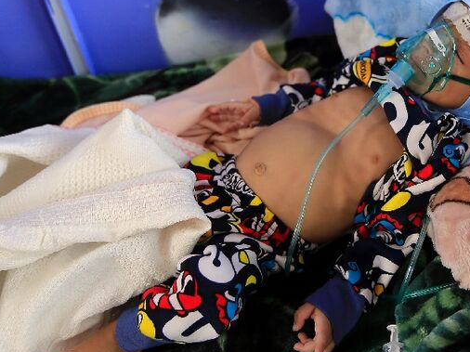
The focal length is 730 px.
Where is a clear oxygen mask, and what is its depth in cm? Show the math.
Location: (428, 58)
Endpoints: (417, 94), (441, 19)
Size in pixels = sqrt((441 - 417)^2 + (94 - 19)^2) = 79 px
Physical size ≈ 7.6 cm
Depth = focal length * physical size / size in pixels = 730 * 7.6 / 79 = 70.2 cm
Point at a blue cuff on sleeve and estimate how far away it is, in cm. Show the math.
Location: (339, 306)
Endpoints: (329, 280), (348, 332)
Size in pixels = sqrt((348 - 329)^2 + (332 - 280)^2) = 55 px
Physical size ≈ 5.0 cm
Depth = focal length * physical size / size in pixels = 730 * 5.0 / 55 = 66.4 cm
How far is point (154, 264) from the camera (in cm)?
67.3
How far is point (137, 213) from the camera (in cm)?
64.9
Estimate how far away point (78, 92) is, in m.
0.909
